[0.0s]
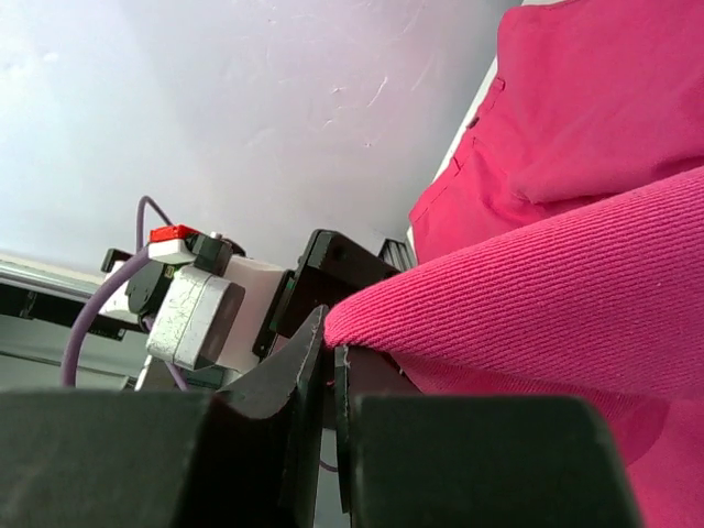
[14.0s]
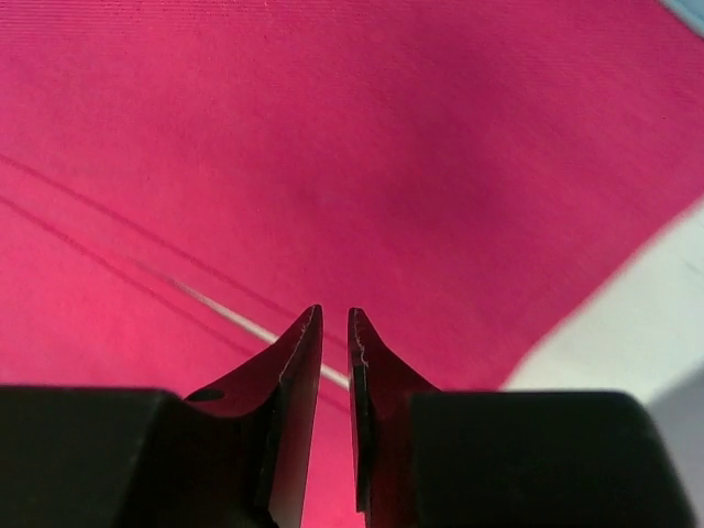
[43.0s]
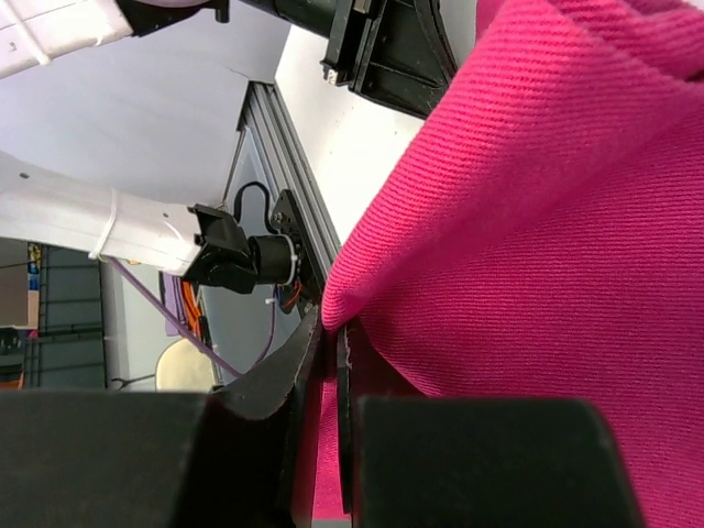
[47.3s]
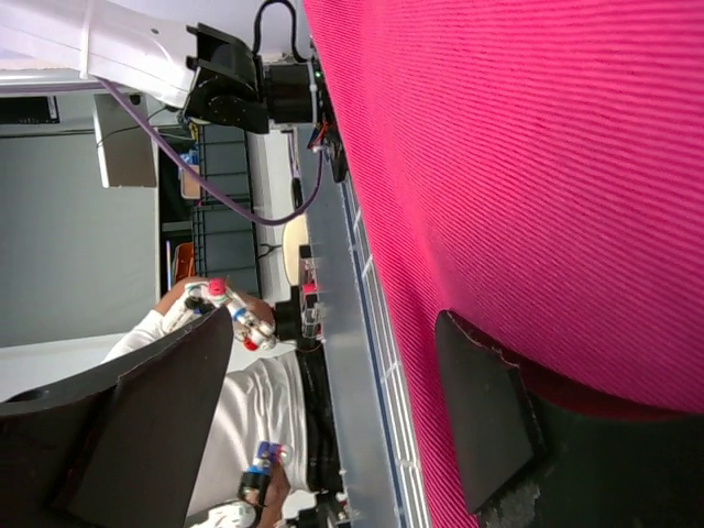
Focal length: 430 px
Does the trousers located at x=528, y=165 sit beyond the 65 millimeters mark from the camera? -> yes
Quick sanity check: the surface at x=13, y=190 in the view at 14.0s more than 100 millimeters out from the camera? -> yes
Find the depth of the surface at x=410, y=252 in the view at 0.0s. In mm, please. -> About 802 millimeters from the camera.
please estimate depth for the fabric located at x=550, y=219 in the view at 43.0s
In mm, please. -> 114 millimeters.
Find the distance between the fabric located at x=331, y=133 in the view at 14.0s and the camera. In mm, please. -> 172 millimeters from the camera.
